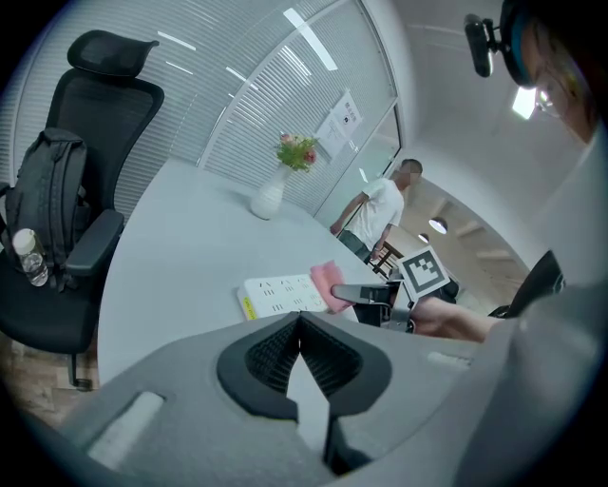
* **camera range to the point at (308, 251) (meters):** 0.494
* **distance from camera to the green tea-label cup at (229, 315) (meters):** green tea-label cup not visible
